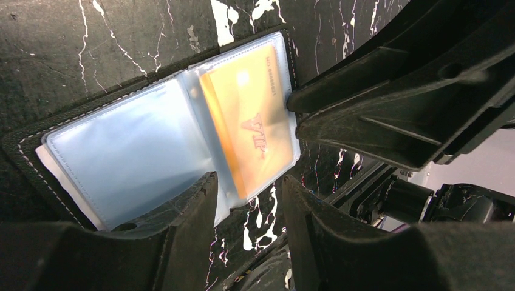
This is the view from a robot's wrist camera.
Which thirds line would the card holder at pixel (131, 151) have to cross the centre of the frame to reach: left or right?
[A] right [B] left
[A] right
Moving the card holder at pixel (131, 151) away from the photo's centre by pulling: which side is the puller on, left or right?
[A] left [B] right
[A] left
